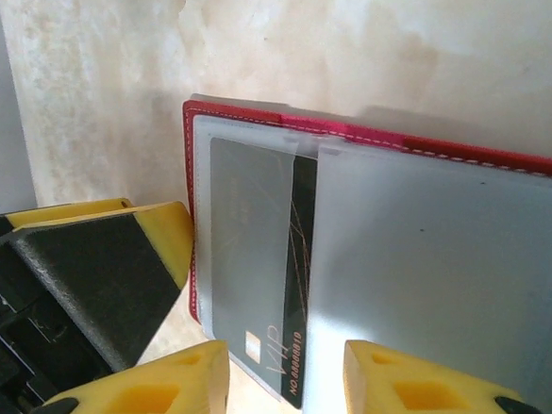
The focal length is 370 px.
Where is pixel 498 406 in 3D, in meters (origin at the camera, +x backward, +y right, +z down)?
(-0.059, 0.037, 0.033)

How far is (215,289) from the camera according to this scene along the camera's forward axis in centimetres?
15.5

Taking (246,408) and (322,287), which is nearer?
(322,287)

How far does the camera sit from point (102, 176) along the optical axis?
259 millimetres

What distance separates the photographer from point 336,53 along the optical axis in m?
0.10

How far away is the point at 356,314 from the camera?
4.03 inches

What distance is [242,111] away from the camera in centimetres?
13.1

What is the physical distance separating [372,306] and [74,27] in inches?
10.05

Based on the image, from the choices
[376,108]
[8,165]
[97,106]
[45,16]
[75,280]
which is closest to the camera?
[376,108]

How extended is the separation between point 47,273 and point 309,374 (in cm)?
8.9

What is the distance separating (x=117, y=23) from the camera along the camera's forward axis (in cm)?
19.3

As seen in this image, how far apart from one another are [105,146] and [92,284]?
0.15 meters

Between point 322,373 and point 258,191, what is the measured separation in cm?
6.3

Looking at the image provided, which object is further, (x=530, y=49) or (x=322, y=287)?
(x=322, y=287)

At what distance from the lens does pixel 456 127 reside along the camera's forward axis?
80 mm

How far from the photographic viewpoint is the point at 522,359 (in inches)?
2.90

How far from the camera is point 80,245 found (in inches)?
4.75

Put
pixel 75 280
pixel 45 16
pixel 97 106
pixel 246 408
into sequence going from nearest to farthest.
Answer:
pixel 75 280, pixel 246 408, pixel 97 106, pixel 45 16

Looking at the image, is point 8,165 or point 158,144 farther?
point 8,165

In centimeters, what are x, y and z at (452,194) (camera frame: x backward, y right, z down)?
(-7.8, 3.7, -0.3)

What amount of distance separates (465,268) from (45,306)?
123 millimetres

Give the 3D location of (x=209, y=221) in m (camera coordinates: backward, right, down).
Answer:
(-0.151, -0.027, 0.006)

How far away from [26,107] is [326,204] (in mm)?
409
